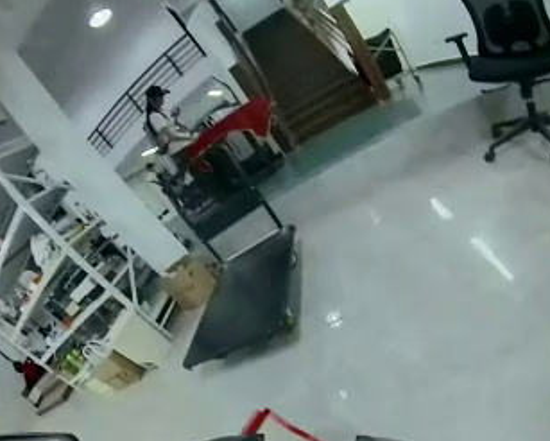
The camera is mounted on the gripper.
**Question:** Could you work out the distance between the spot at (142, 384) and the spot at (425, 86), in meters? Just the number.
**Answer:** 3.82

**Question:** Could you work out the distance between the spot at (255, 350) and the spot at (357, 79), in meters? Just the number.
**Answer:** 3.80

**Question:** Could you work out the distance between the spot at (215, 181) and the spot at (275, 251), in meters? Just the number.
**Answer:** 2.15

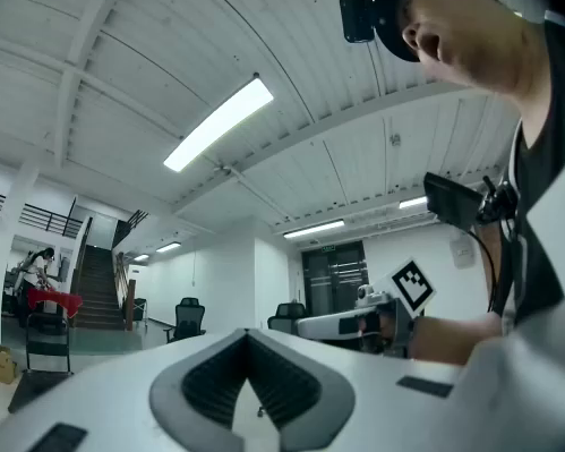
**Question:** Could you work out the distance between the spot at (231, 133) and the spot at (119, 133), in meters? Just the number.
**Answer:** 1.29

**Question:** Could you work out the distance between the spot at (202, 232) and the spot at (291, 130), in meters? Just the number.
**Answer:** 3.38

**Question:** Could you work out the distance between the spot at (108, 331) and the spot at (163, 219), in meters? Just the number.
**Answer:** 2.85

